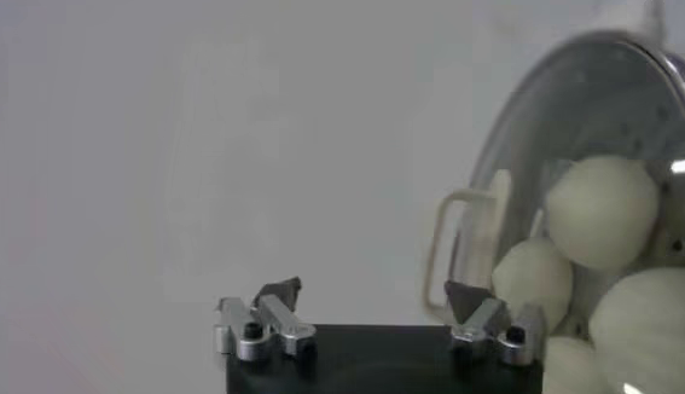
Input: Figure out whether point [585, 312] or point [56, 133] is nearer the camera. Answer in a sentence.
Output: Between point [56, 133] and point [585, 312], the one that comes first in depth is point [585, 312].
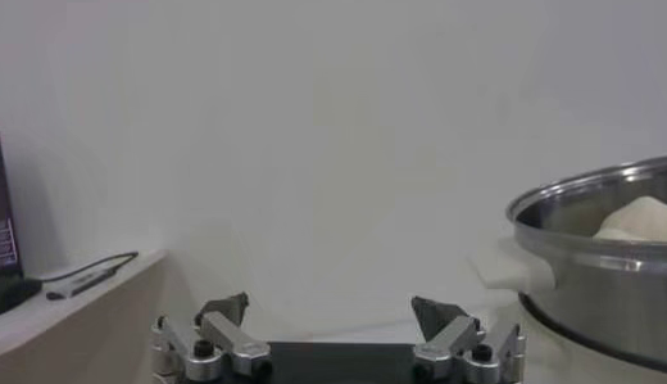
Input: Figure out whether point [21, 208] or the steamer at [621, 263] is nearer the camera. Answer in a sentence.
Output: Between the steamer at [621, 263] and point [21, 208], the one that comes first in depth is the steamer at [621, 263].
